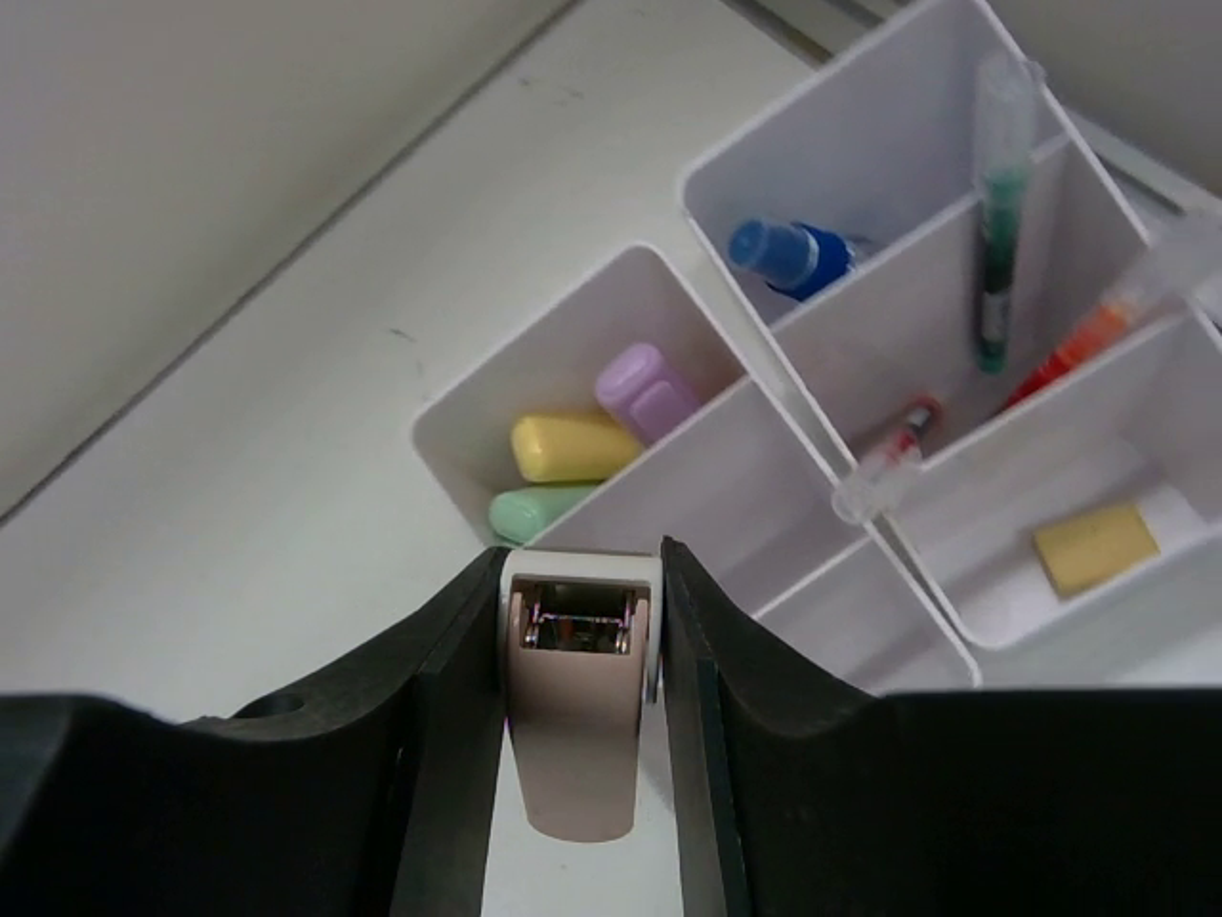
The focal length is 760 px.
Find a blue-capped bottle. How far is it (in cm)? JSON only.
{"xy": [793, 255], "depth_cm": 21.7}
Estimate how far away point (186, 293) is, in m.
0.51
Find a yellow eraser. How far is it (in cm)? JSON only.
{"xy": [1093, 545], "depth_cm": 24.8}
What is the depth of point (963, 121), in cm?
23.3
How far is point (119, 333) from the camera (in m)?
0.51
